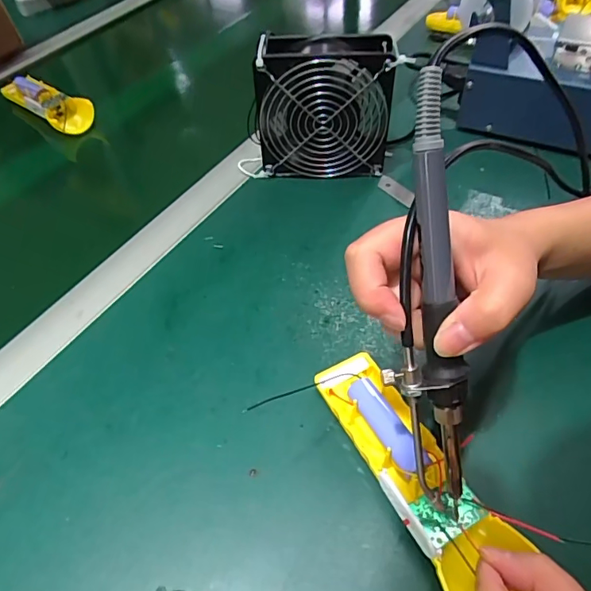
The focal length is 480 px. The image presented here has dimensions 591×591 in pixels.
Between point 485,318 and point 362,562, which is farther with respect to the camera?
point 362,562

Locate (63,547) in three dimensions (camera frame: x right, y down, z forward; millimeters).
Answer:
(-138, 150, 285)

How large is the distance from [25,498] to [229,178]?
335 mm

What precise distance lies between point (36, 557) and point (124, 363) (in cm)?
13.1

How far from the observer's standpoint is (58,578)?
0.904 ft

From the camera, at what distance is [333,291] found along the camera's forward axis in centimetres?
39.6

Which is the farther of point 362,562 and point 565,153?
point 565,153

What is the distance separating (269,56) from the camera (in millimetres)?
393

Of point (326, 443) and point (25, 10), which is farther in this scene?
point (25, 10)

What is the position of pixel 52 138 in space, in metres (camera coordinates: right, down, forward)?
(-0.297, -0.192, 0.588)

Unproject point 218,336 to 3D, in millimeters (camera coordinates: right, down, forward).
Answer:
(-60, 32, 373)

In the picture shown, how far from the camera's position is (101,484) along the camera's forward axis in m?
0.307

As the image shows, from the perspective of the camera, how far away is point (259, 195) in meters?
0.473

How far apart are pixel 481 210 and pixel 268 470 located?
0.985 ft

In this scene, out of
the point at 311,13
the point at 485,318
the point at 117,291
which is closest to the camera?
the point at 485,318

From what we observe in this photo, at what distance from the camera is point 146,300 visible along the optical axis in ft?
1.292

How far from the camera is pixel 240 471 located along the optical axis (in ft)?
1.010

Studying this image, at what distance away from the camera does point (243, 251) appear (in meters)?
0.429

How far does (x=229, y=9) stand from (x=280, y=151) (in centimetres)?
86.5

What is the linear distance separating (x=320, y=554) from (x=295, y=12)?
3.723 ft

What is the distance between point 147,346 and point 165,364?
22mm

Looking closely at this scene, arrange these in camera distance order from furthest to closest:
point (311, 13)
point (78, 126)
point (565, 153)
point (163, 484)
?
point (311, 13), point (78, 126), point (565, 153), point (163, 484)

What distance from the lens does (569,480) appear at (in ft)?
0.964
